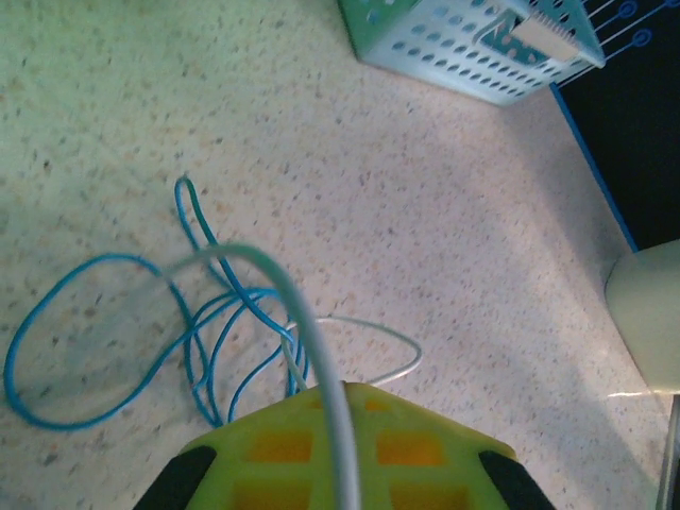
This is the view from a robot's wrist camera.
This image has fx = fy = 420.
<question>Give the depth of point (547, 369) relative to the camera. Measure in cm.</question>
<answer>28.5 cm</answer>
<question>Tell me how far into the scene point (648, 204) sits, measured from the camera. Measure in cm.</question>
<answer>51.9 cm</answer>
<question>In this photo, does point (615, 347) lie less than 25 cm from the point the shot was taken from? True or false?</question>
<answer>false</answer>
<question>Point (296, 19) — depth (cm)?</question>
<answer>23.4 cm</answer>
